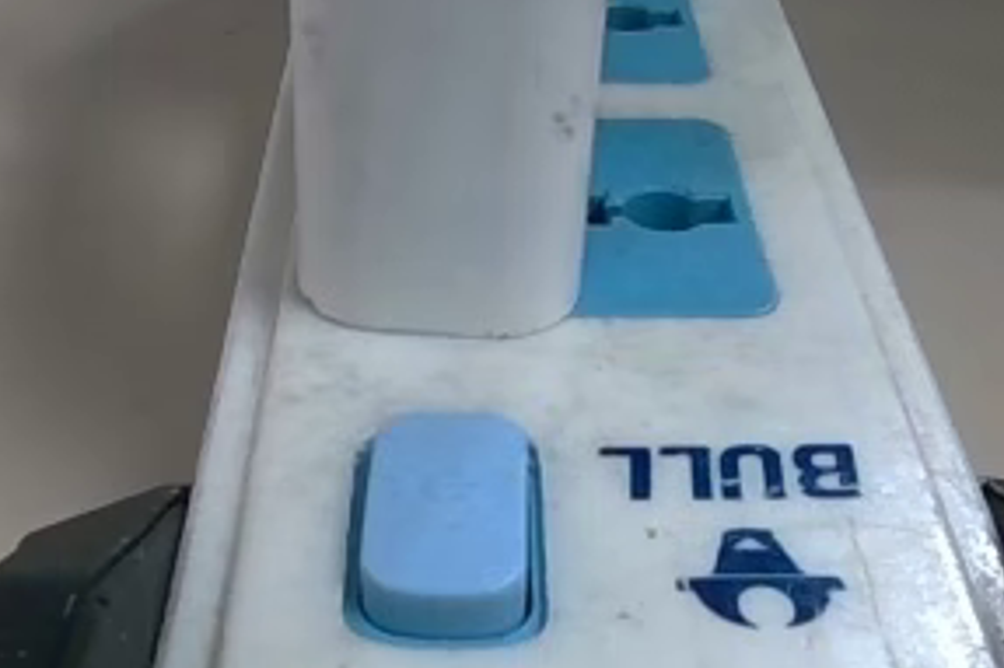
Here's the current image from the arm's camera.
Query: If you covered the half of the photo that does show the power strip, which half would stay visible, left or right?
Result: left
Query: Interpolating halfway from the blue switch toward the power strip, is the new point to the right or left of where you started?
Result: right
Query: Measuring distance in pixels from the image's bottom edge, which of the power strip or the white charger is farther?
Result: the white charger
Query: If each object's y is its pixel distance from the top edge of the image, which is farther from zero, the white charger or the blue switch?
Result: the blue switch
